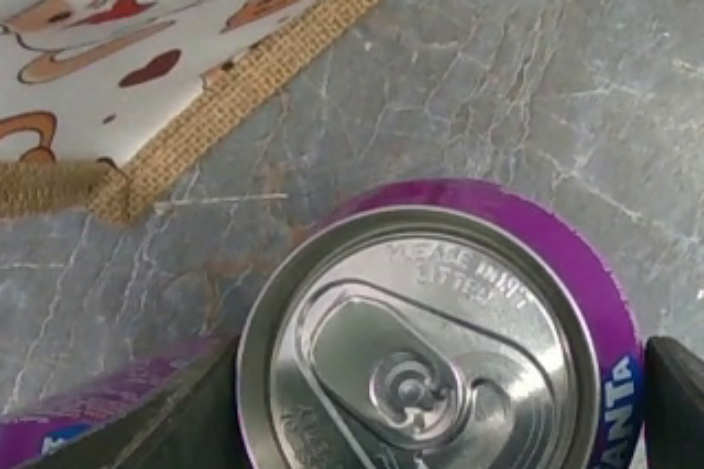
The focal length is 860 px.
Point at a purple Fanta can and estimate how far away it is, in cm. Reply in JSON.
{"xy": [441, 362], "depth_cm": 12.4}
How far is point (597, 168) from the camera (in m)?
0.234
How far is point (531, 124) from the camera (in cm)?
23.4
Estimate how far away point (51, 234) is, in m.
0.243
